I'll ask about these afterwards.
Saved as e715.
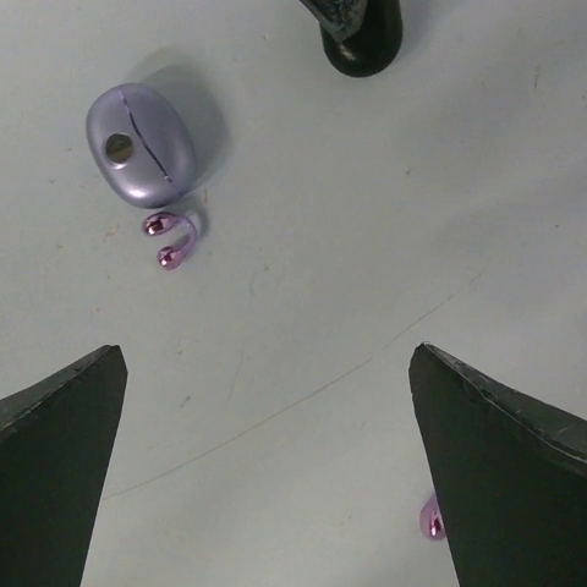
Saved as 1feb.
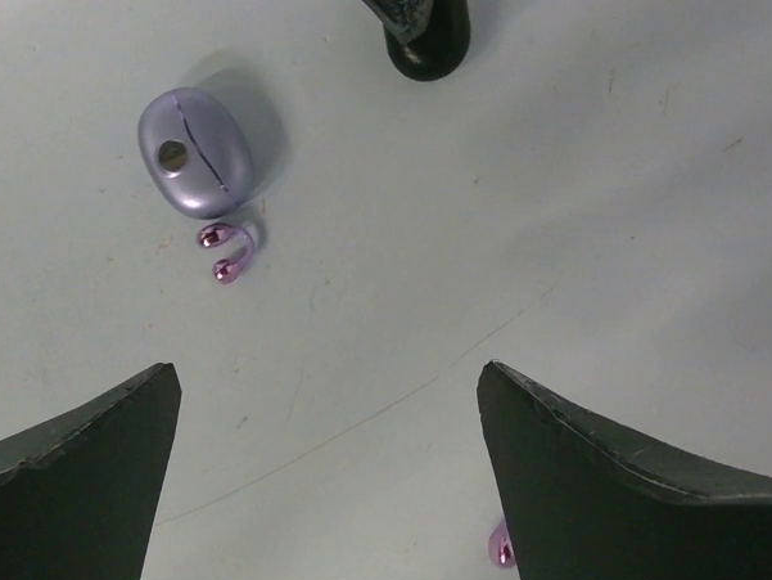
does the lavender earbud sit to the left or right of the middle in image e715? left
